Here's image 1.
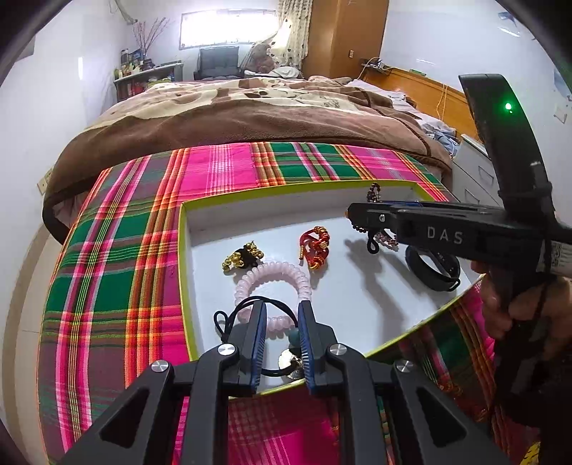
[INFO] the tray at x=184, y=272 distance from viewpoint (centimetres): 13
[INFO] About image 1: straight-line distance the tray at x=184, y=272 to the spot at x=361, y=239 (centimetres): 16
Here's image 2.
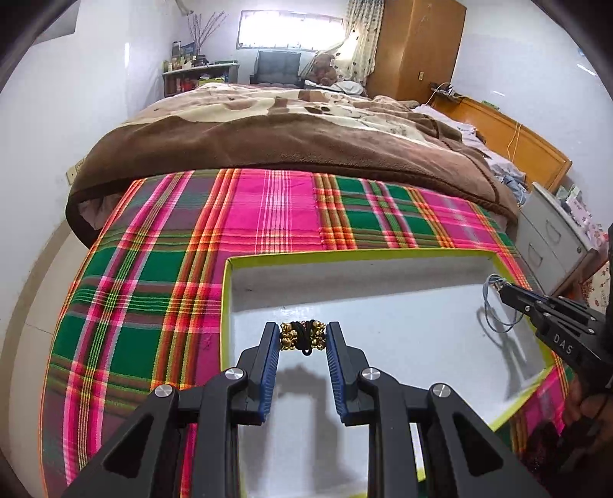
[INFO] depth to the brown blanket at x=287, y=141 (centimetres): 56
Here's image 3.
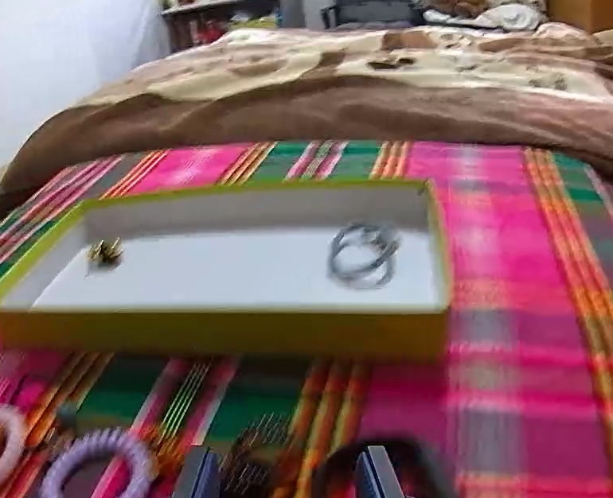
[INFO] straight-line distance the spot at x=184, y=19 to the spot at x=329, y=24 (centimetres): 85
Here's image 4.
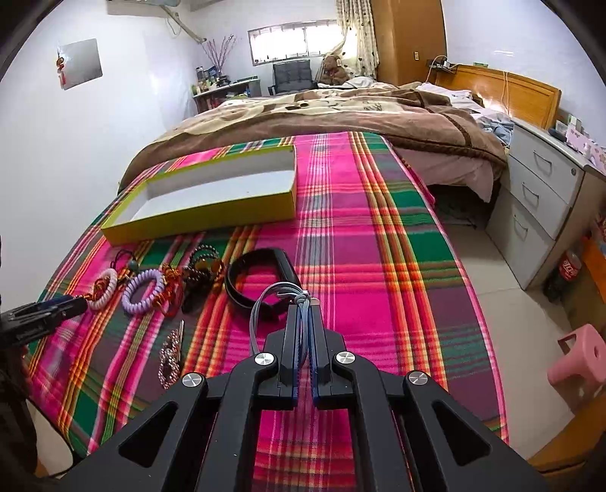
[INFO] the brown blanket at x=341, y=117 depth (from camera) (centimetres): 79
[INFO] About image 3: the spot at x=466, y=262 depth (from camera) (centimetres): 30
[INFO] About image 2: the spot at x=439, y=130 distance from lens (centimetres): 100
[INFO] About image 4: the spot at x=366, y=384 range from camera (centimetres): 6
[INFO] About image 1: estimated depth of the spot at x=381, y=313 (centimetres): 15
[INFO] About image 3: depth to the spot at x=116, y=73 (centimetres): 224
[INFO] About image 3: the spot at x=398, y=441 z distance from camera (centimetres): 18
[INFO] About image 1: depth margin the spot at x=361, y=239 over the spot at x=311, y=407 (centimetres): 9
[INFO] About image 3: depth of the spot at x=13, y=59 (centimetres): 158
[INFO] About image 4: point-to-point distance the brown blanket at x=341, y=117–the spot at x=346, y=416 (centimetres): 94
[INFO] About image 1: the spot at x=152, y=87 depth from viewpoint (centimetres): 105
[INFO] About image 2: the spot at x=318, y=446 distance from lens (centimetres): 11
